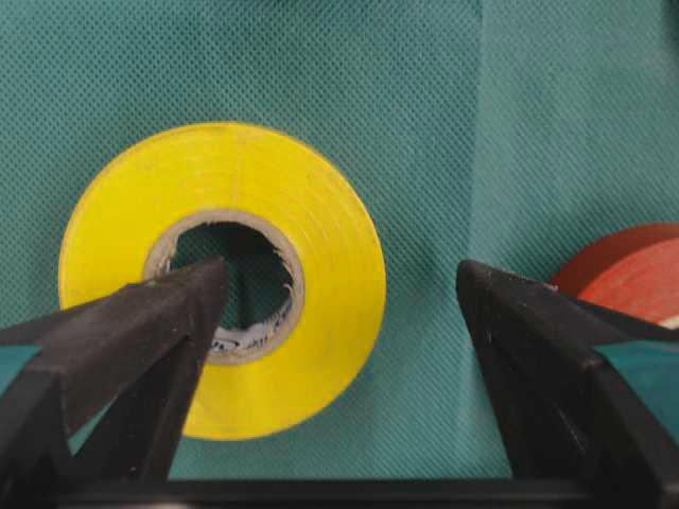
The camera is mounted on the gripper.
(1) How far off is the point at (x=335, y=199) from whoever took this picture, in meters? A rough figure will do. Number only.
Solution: 0.15
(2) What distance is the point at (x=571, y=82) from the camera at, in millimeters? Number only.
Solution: 167
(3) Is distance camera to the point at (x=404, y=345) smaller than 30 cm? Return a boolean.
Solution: True
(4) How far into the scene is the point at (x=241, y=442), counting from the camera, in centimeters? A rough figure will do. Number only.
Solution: 18
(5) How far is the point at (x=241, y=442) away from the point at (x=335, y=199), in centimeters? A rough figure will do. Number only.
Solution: 7
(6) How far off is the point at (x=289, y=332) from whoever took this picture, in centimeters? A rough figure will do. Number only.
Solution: 16
